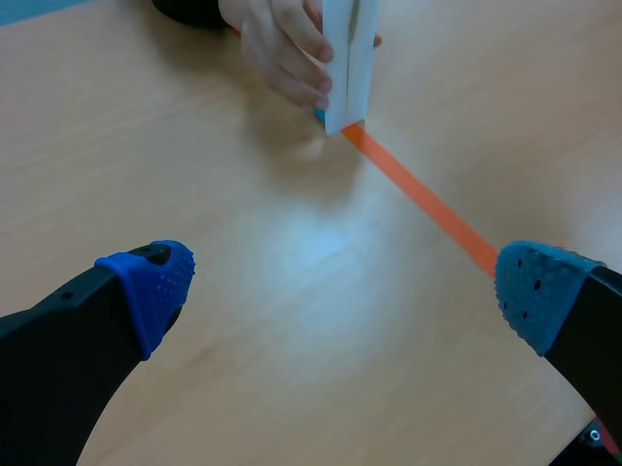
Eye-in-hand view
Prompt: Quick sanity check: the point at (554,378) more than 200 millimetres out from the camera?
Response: yes

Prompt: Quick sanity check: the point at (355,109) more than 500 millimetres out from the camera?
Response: no

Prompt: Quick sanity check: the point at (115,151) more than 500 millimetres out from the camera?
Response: no

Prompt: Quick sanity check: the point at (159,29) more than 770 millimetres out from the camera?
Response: no

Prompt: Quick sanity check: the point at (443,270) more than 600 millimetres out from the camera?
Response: no

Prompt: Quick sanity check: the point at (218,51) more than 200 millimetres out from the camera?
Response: yes

